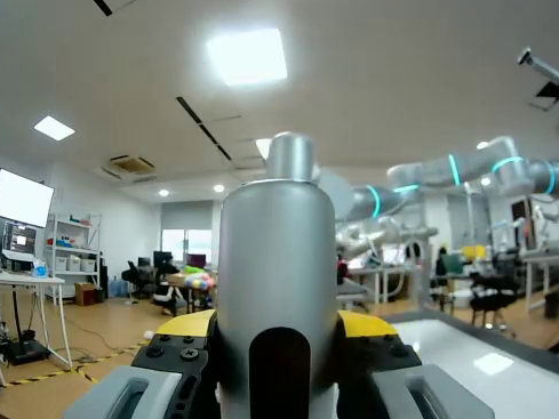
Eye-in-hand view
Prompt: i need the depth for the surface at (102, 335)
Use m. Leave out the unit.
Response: 1.93

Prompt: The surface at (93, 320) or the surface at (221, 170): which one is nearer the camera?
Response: surface at (93, 320)

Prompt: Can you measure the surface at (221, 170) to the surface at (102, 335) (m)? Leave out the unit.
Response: 3.36

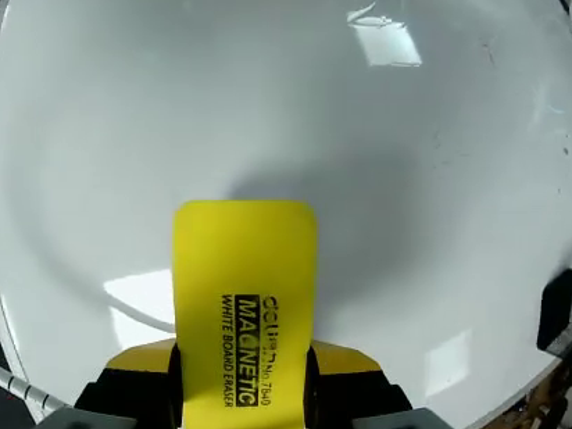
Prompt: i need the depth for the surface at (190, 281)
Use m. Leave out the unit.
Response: 0.08

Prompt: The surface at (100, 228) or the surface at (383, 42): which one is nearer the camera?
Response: surface at (100, 228)

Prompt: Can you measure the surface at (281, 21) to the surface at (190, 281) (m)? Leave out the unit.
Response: 0.17

